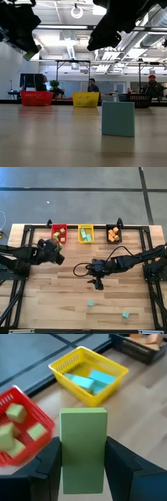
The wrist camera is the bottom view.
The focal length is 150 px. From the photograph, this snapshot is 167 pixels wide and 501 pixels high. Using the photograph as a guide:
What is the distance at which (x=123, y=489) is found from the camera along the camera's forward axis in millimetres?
72

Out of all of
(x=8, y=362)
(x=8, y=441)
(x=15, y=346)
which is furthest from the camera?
(x=15, y=346)

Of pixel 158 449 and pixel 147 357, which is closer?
pixel 158 449

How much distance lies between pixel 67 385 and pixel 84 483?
0.29m

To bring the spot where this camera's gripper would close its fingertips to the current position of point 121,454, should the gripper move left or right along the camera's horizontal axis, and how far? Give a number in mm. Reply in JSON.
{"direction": "right", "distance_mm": 21}

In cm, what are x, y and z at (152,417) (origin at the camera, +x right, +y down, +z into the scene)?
(14.6, 0.0, 33.4)

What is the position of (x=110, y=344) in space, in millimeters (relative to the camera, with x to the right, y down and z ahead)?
(81, -225, 473)

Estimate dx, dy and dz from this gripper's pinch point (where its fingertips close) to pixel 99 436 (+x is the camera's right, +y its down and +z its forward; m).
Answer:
(0.012, -0.008, -0.013)

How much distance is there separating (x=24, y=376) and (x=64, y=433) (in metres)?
1.90

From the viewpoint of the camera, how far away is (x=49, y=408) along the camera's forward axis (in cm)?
35.8

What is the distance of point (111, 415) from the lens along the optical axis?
13.35 inches

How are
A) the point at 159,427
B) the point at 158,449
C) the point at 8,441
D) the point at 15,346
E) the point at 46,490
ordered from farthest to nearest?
the point at 15,346 > the point at 159,427 > the point at 158,449 > the point at 8,441 > the point at 46,490

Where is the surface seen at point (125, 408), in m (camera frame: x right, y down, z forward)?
(0.093, -0.020, 0.350)

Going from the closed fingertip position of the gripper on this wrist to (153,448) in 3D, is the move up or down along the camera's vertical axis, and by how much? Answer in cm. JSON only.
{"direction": "down", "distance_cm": 3.8}

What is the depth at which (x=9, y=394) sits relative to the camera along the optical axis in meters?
0.32

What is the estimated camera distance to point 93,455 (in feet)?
0.32

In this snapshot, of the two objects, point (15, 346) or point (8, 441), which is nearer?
point (8, 441)

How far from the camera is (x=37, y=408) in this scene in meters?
0.29

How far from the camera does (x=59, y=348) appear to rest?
207.2 cm

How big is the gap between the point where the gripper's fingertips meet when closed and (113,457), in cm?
3.3

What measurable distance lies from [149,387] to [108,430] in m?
0.16

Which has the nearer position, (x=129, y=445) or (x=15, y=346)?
(x=129, y=445)

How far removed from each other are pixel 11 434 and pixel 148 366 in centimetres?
38.5

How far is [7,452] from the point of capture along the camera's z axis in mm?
263

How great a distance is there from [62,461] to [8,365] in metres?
2.21

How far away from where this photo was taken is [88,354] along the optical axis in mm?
395
